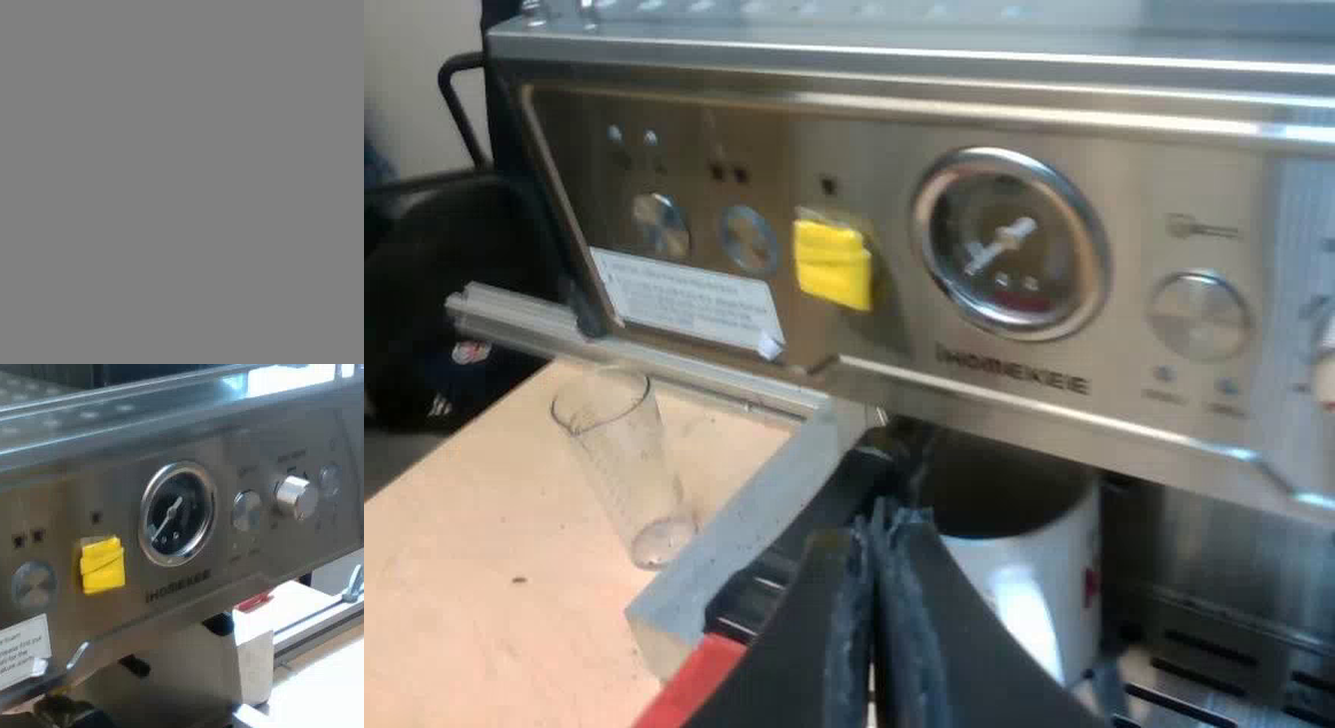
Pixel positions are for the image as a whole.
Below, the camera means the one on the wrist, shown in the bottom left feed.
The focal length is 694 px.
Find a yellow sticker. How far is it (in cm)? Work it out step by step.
Pixel: (101, 565)
Endpoints: (99, 541), (106, 589)
Apparent size = √((106 - 99)² + (589 - 541)²) = 49 px
Physical size ≈ 2.0 cm
Depth = focal length × physical size / apparent size = 694 × 2.0 / 49 = 28.3 cm
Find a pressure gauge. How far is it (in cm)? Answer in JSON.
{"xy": [178, 512], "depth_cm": 29.8}
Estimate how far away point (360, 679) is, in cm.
69.4
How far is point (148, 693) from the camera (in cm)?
47.5
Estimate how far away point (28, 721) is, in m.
0.395
